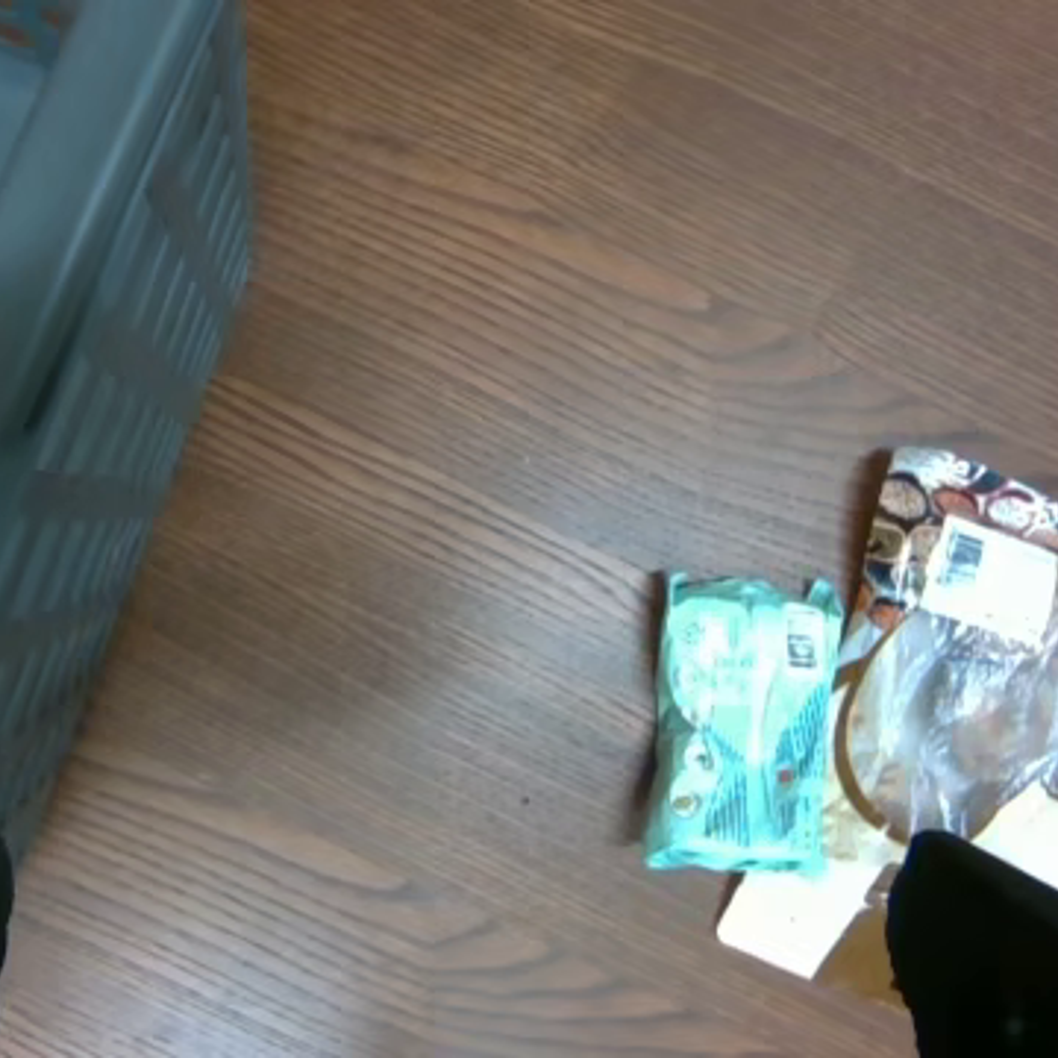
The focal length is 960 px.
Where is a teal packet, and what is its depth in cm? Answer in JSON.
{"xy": [750, 636], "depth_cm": 38.9}
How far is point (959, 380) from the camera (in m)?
0.419
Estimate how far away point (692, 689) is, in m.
0.388
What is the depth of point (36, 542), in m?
0.219
